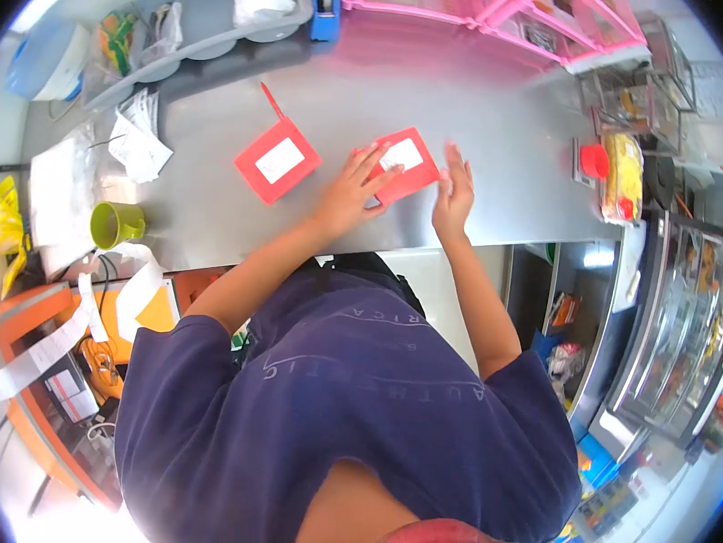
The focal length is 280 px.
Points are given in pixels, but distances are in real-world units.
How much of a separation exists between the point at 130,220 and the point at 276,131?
0.334 metres

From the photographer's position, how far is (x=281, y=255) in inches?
14.65

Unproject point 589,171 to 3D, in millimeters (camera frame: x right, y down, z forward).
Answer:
(622, -275, 531)

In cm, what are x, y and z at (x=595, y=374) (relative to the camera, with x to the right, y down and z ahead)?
(103.4, 44.4, 83.0)

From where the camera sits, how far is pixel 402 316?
0.309 metres

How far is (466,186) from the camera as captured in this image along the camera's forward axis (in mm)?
388

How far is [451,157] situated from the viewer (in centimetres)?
37.5

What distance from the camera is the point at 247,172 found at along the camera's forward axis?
1.172ft

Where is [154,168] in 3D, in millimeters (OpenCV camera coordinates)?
(-401, -203, 402)

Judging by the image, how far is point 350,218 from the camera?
0.389 m

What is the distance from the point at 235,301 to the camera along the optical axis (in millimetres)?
325

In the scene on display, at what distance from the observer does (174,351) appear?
220 mm

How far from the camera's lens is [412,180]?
0.394 meters

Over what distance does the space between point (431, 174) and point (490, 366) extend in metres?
0.310
